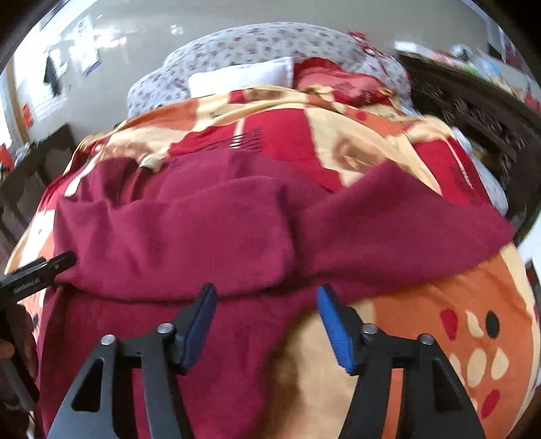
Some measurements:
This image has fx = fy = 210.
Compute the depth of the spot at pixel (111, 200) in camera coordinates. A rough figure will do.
The spot at pixel (111, 200) lies at roughly 23 cm from the camera.
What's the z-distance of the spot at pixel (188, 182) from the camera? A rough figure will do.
The z-distance from the camera to the spot at pixel (188, 182) is 21 cm.
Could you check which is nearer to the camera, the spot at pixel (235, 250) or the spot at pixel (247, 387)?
Of the spot at pixel (247, 387) and the spot at pixel (235, 250), the one nearer the lens is the spot at pixel (247, 387).
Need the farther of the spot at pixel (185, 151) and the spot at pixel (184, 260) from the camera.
Of the spot at pixel (185, 151) and the spot at pixel (184, 260), the one with the larger depth is the spot at pixel (185, 151).
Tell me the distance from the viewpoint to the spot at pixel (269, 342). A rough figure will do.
The spot at pixel (269, 342) is at a depth of 12 cm.
